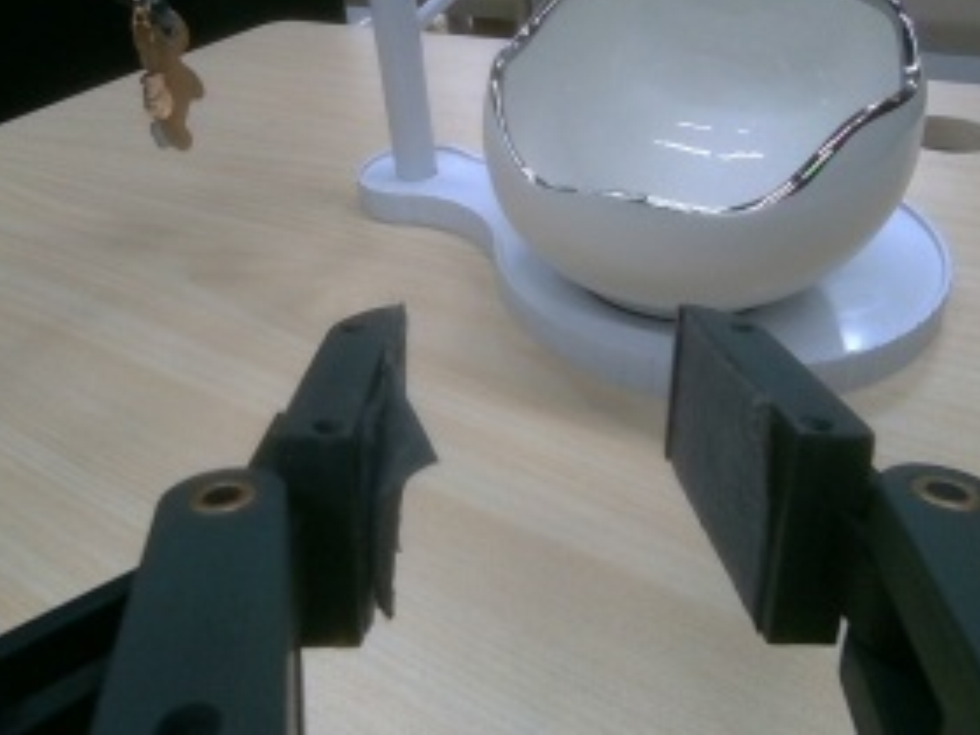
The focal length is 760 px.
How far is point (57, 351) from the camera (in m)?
0.291
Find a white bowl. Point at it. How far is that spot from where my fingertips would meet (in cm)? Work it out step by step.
Where the fingertips would meet: at (531, 359), depth ≈ 11.2 cm
White bowl: at (705, 92), depth ≈ 28.5 cm
Ahead = object depth - fingertip depth = 28.5 - 11.2 = 17.3 cm
Right of the fingertips ≈ 7.9 cm
Down from the fingertips ≈ -9.0 cm
Total distance = sqrt(ahead^2 + right^2 + down^2) = sqrt(17.3^2 + 7.9^2 + (-9.0)^2) = 21.0 cm
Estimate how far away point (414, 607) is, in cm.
19.0
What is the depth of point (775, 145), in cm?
27.3
